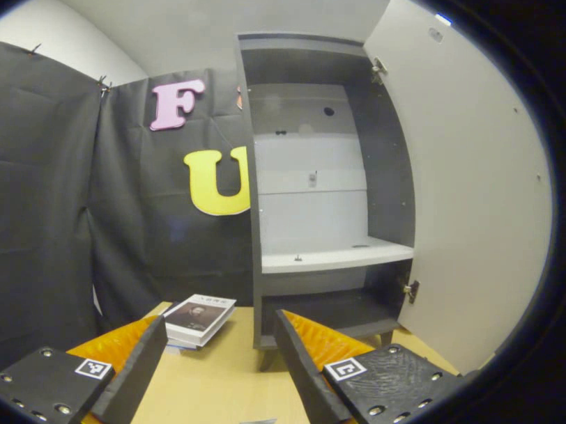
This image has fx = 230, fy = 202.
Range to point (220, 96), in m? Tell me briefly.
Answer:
Approximately 0.956 m.
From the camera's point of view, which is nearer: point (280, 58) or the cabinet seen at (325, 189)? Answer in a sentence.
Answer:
Point (280, 58) sits closer.
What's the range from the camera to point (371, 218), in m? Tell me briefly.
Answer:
Estimated at 0.713 m.
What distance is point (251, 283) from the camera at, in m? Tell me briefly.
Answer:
About 0.915 m.
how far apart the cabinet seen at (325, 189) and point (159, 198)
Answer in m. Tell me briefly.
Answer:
0.703 m
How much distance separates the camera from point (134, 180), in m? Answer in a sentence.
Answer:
It's roughly 0.871 m from the lens.
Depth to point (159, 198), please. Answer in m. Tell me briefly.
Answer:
About 0.879 m.
